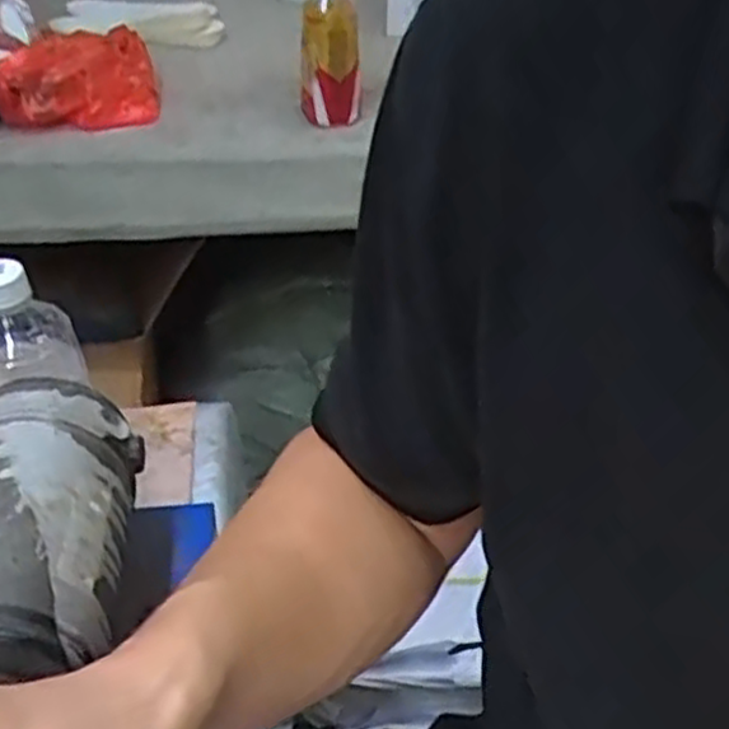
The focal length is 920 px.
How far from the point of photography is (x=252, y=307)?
1418 millimetres

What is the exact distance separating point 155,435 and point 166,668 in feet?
1.35

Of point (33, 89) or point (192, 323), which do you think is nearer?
point (33, 89)

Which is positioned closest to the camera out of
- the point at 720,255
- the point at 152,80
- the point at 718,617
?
the point at 720,255

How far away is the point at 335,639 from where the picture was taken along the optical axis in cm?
36.9

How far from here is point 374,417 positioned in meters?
0.37

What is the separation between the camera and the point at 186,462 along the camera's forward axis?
66.8cm

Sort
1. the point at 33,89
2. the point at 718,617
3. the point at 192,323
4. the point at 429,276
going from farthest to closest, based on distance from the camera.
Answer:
the point at 192,323, the point at 33,89, the point at 429,276, the point at 718,617

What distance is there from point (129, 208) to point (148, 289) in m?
0.19

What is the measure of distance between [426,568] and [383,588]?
0.04 m

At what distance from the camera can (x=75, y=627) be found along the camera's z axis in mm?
359

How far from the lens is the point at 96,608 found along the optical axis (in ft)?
1.25

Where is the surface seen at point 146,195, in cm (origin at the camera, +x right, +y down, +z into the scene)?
(-25.4, -19.7, 108.2)

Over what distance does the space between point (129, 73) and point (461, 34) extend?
91.7 cm

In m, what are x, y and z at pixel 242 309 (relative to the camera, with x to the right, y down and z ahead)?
(-0.187, -0.084, 1.411)

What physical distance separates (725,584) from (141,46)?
1.06 meters

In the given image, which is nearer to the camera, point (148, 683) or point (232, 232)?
point (148, 683)

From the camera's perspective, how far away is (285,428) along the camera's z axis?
1.45 meters

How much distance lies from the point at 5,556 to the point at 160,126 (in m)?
0.85

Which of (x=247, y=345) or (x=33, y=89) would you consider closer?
(x=33, y=89)

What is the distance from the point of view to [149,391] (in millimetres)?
1402

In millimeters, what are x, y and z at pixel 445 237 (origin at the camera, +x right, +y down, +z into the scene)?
(26, -41, 292)

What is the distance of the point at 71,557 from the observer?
38.2cm
